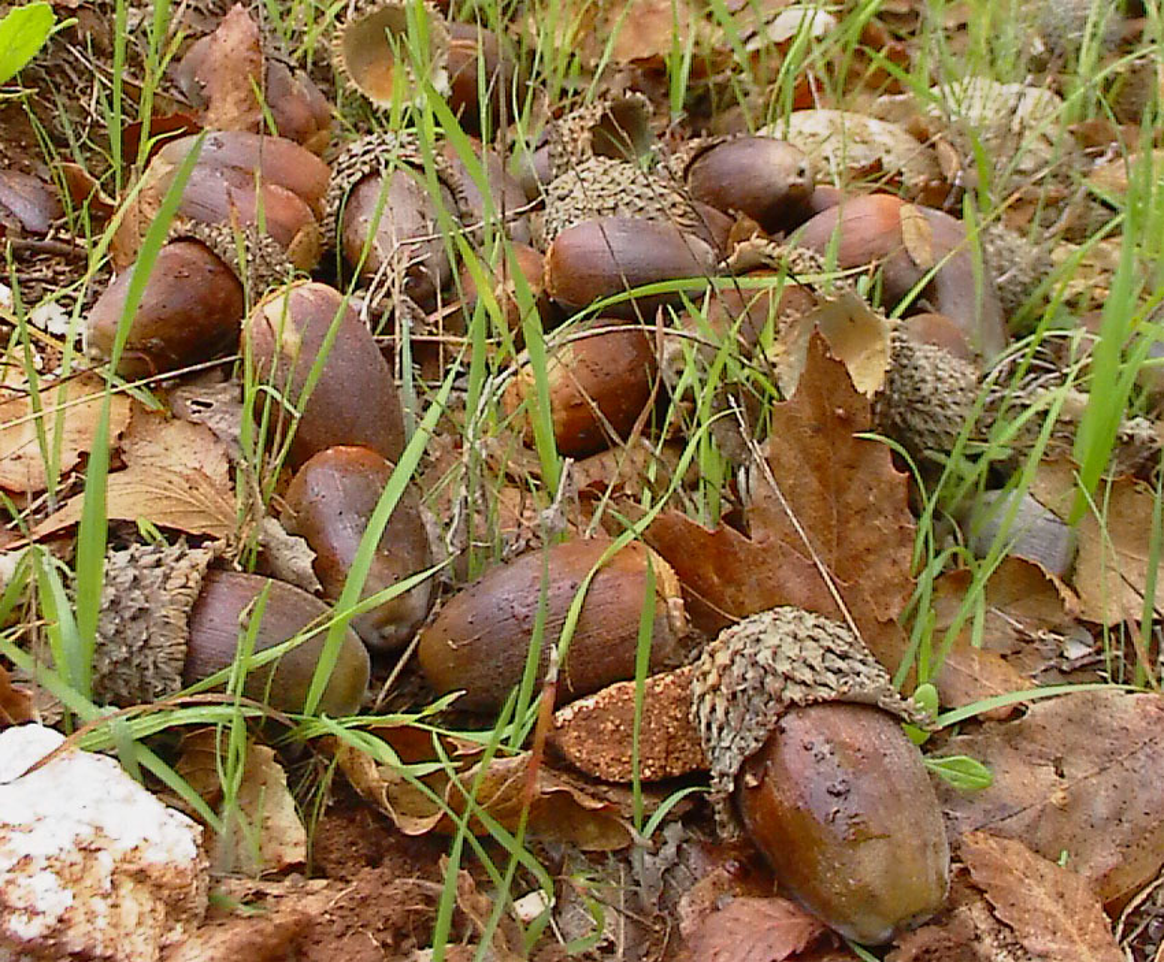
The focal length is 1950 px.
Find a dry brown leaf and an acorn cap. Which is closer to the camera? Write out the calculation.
Dry brown leaf: at (822, 508), depth ~ 25.1 cm
Acorn cap: at (779, 684), depth ~ 22.0 cm
Depths: 22.0 < 25.1
Closer: acorn cap
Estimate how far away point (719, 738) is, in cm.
22.4
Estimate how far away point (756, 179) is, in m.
0.324
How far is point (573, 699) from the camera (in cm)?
23.7
